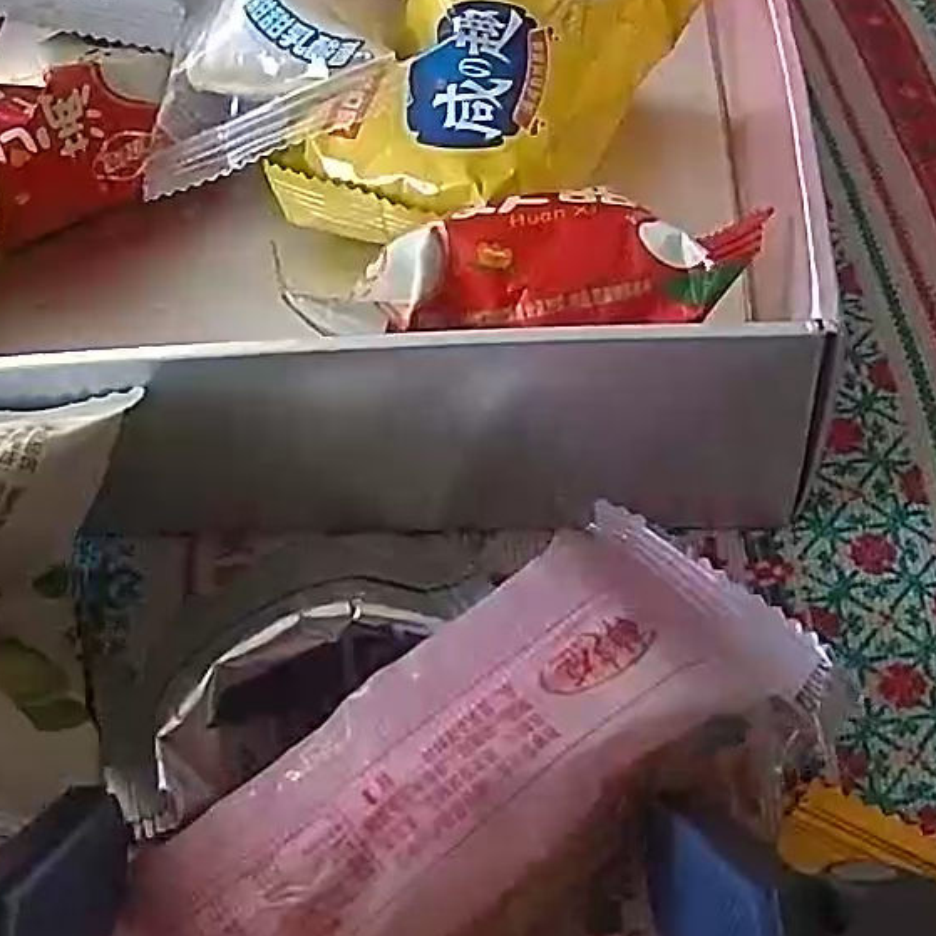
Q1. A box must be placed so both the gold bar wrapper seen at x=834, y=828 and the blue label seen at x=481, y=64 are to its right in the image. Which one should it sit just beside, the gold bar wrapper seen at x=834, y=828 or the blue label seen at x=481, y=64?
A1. the blue label

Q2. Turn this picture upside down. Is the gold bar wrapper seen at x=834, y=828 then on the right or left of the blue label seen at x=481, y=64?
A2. left

